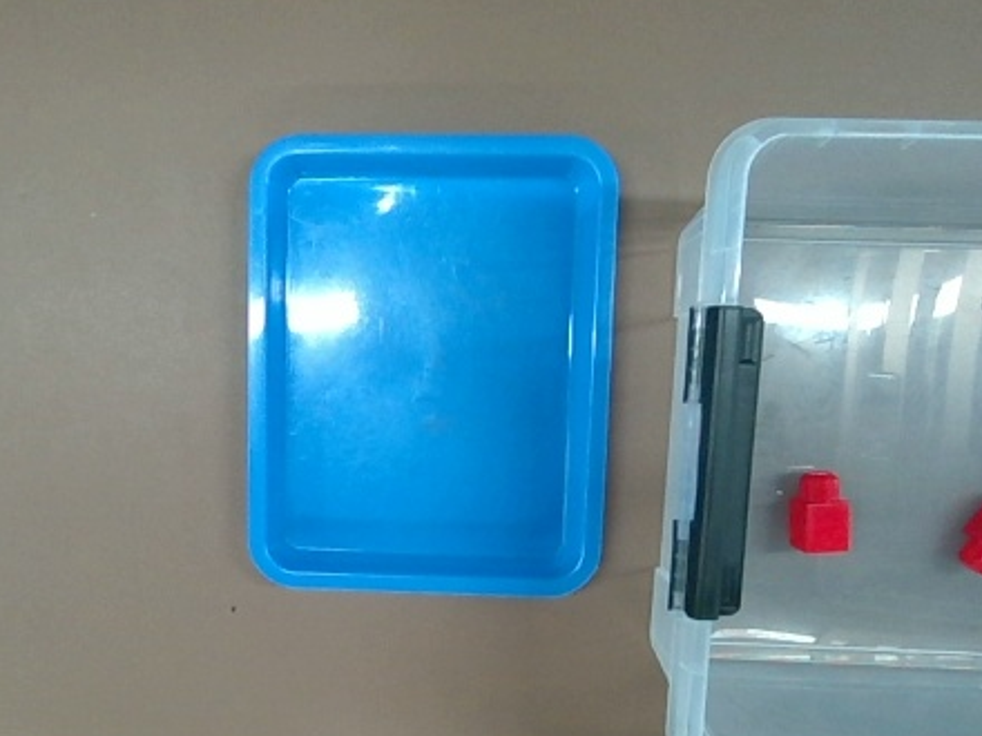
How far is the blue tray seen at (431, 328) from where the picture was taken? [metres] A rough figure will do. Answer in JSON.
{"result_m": 0.66}
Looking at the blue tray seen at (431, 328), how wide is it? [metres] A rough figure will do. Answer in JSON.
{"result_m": 0.27}
